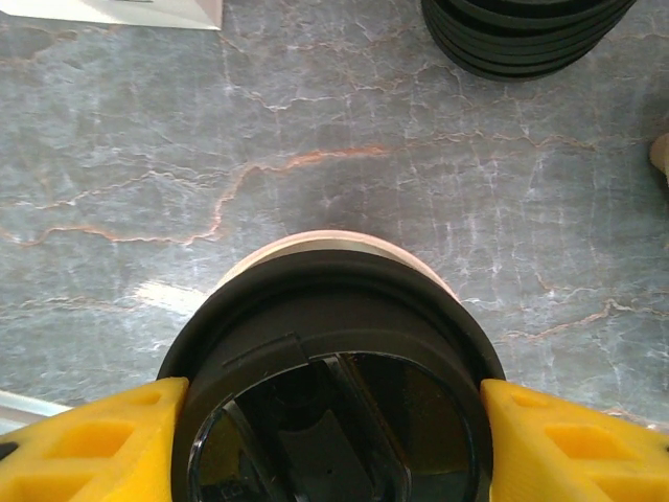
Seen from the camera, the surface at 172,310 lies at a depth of 235 mm.
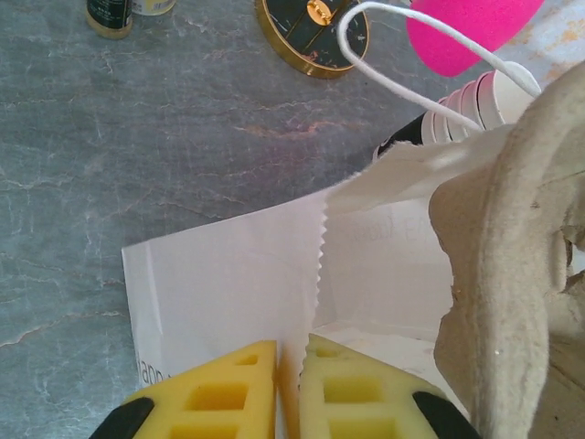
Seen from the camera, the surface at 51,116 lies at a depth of 307 mm.
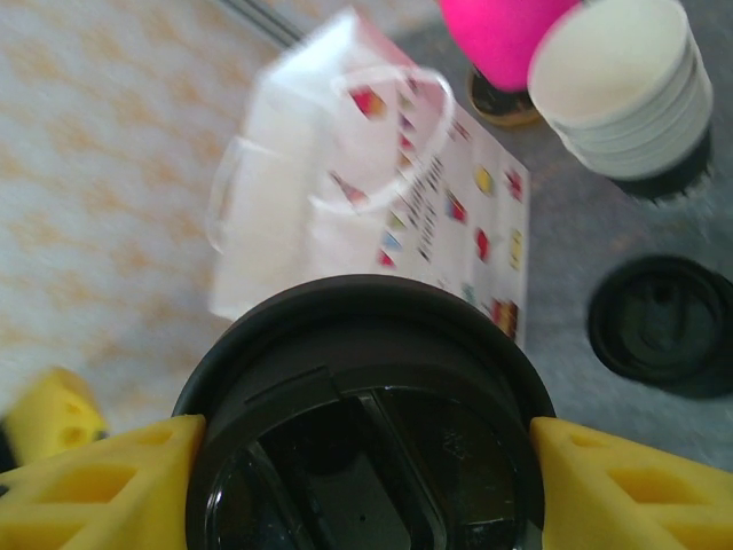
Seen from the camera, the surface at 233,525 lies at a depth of 84 mm.
